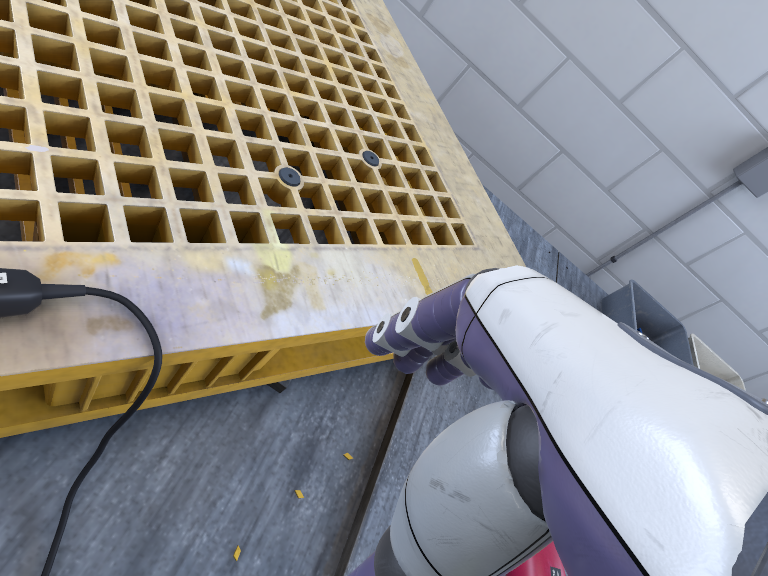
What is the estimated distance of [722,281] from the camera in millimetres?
1859

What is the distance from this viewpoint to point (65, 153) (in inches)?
17.08

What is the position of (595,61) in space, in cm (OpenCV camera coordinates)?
(66.7, -71.5, 152.2)

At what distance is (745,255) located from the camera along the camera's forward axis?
1.768 m

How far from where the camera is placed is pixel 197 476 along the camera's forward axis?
1.712 ft

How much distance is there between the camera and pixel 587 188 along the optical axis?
1789mm

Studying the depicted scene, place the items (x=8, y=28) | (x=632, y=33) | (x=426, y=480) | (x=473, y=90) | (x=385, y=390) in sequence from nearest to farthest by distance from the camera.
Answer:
(x=426, y=480)
(x=8, y=28)
(x=385, y=390)
(x=632, y=33)
(x=473, y=90)

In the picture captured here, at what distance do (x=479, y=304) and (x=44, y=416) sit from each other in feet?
1.505

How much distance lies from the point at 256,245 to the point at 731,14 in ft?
5.133

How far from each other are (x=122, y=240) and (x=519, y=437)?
16.66 inches

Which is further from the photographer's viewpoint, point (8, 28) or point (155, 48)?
point (155, 48)

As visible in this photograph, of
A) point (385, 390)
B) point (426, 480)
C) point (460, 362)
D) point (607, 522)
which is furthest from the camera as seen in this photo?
point (385, 390)

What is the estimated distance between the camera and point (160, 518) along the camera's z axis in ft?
1.586

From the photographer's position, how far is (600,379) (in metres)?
0.085

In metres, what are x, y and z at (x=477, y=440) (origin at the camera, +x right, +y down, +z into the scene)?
(0.019, 0.030, 0.096)

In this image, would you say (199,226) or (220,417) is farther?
(220,417)

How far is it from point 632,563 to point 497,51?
69.35 inches

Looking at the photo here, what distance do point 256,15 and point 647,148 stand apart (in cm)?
142.2

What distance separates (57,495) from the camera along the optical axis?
1.467ft

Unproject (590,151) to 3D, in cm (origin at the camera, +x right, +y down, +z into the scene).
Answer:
(72.9, -48.2, 170.2)

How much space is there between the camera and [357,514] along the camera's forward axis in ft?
1.966

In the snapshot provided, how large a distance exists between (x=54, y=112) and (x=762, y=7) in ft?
5.604

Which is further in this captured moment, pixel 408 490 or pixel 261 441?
pixel 261 441
